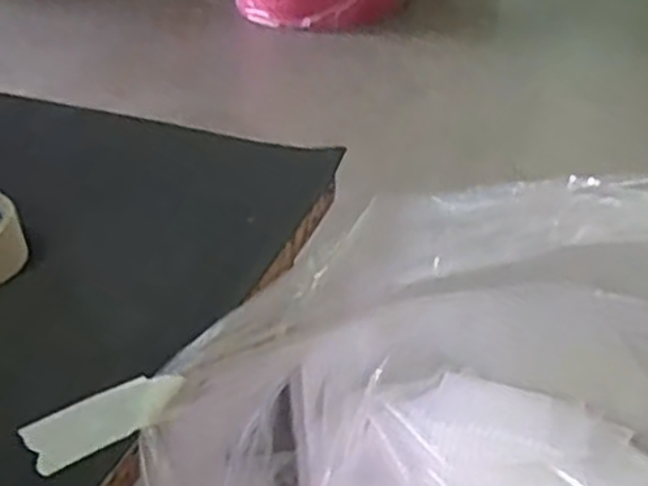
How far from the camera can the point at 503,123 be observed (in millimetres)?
2150

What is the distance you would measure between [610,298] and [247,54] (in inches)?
75.60

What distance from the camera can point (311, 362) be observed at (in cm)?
116.0

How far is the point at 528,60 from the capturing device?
252.4 cm

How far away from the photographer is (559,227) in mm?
876

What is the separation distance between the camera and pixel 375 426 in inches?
52.58

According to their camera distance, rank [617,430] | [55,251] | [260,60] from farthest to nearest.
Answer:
1. [260,60]
2. [617,430]
3. [55,251]

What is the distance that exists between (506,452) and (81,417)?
2.414 feet

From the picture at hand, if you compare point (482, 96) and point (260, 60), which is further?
point (260, 60)

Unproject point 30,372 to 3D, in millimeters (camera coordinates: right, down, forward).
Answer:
(-219, 97, 643)

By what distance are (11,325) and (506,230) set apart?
48.8 cm

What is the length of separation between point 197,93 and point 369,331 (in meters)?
1.493

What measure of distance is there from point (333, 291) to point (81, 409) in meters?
0.311

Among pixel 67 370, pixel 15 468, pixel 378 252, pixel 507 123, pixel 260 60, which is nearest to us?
pixel 15 468

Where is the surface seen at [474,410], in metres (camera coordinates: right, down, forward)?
(0.232, 0.258, 1.315)

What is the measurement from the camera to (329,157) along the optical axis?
851 millimetres

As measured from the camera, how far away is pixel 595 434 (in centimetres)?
125.8

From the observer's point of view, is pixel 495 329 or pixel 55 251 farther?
pixel 495 329

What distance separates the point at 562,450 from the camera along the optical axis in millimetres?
1209

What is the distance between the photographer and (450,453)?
1164 mm

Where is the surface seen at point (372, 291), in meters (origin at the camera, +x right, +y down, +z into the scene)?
(0.051, 0.051, 0.893)

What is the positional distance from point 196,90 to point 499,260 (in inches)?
71.53

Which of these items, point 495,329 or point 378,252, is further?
point 495,329
